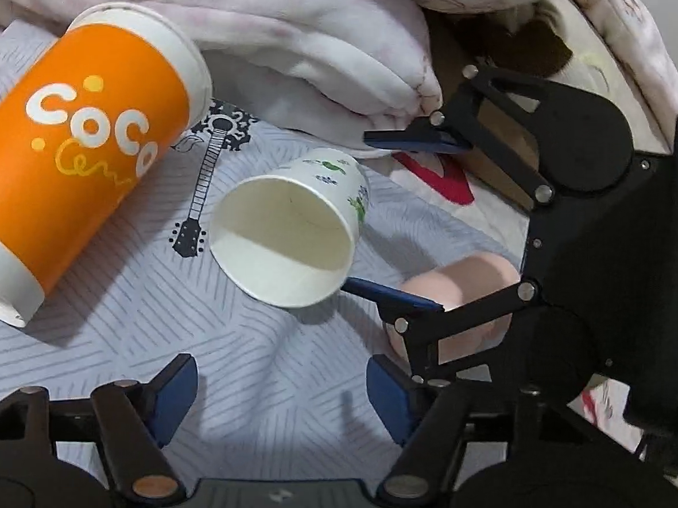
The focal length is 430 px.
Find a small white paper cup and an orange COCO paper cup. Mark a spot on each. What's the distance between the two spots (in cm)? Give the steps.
Small white paper cup: at (283, 233), depth ≈ 20.8 cm
Orange COCO paper cup: at (121, 86), depth ≈ 15.3 cm
Difference across the image ≈ 8.6 cm
Depth difference = 20.8 - 15.3 = 5.5 cm
Distance = √(difference across the image² + depth difference²) = √(8.6² + 5.5²) = 10.2 cm
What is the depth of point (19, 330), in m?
0.156
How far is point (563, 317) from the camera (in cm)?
13.7
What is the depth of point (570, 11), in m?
0.314
